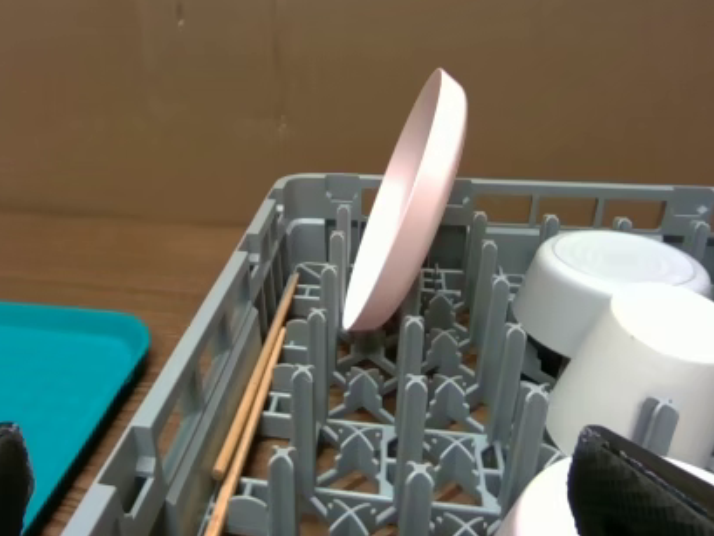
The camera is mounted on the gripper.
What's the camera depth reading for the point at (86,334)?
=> ~43.7 cm
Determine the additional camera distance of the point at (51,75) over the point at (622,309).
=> ~31.4 cm
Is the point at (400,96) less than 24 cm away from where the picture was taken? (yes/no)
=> no
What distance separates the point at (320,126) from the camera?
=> ~59.0 cm
